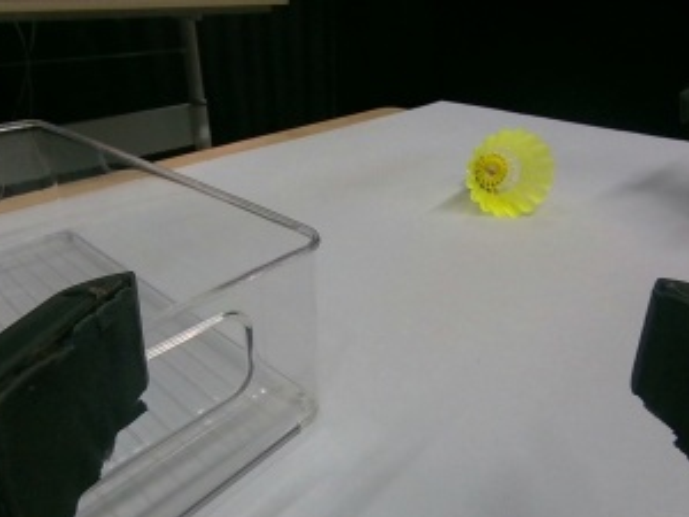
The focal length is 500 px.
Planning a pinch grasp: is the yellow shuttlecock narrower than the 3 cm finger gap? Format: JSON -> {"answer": false}
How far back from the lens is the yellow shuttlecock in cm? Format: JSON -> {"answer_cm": 37.9}
